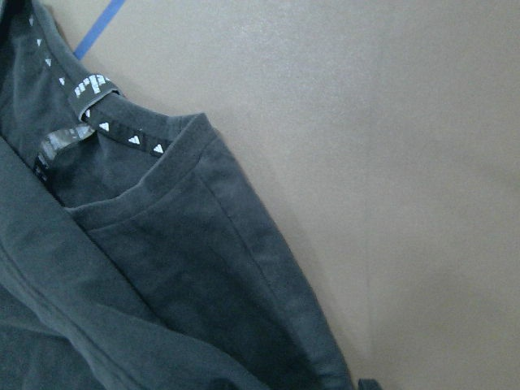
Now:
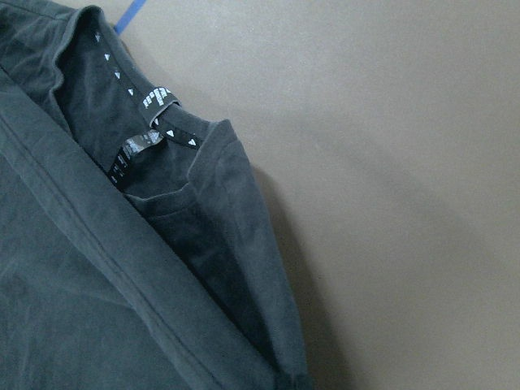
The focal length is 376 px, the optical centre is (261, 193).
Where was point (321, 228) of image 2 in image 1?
[409, 263]
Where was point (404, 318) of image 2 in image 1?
out of view
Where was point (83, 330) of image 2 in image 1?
out of view
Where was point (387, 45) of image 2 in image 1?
out of view
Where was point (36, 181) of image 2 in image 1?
out of view
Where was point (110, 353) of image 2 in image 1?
out of view
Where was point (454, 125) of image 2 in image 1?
out of view
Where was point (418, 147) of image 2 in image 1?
out of view
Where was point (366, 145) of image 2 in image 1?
[476, 135]
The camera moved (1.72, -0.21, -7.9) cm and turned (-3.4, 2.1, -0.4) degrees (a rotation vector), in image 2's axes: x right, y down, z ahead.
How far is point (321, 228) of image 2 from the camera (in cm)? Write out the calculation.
In image 1: (409, 263)
Lens distortion: small
Without the rotation = (409, 263) rotated by (3.4, -2.1, 0.4) degrees = (392, 240)
Disparity in x = 392 - 321 = 71 px
Pixels from centre = 392 - 261 = 131 px
Depth = (focal length * move right - pixels from centre * move ahead) / disparity = (376 * 1.72 - 131 * (-7.9)) / 71 = (646.72 - (-1034.9)) / 71 = 1681.62 / 71 = 23.7 cm
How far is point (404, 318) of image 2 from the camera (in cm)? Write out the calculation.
In image 1: out of view, so can't triangulate
Depth by eye ~ 21.7 cm
